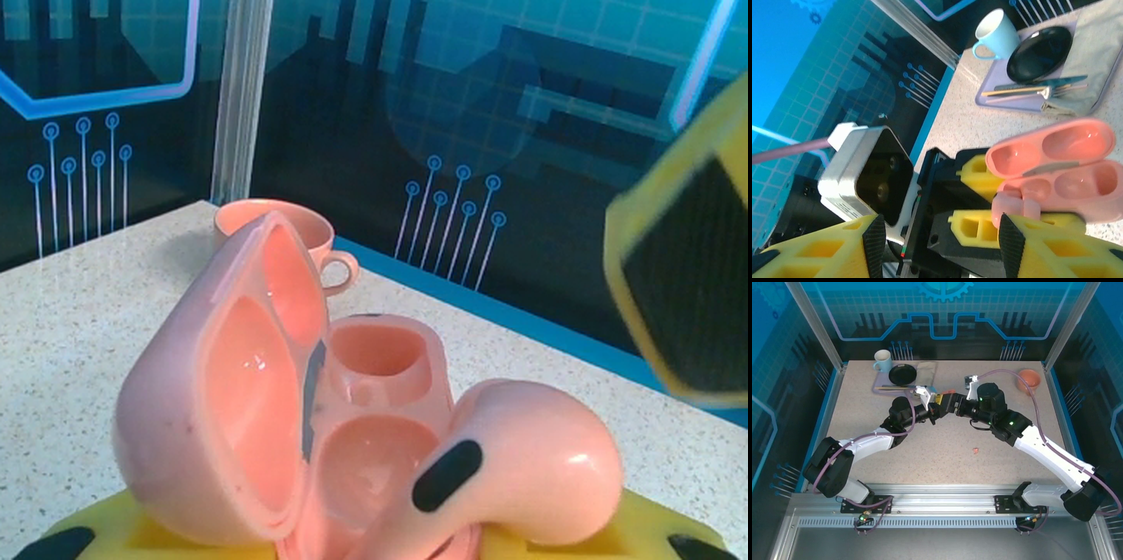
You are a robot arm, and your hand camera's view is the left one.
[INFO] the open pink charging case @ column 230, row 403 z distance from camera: 2.5 inches
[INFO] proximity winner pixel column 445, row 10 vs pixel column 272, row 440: Pixel column 272, row 440
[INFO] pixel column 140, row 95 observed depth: 25.3 inches
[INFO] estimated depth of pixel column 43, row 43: 20.7 inches
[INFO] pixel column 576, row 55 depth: 23.5 inches
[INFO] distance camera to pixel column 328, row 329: 4.0 inches
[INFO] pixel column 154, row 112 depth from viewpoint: 26.4 inches
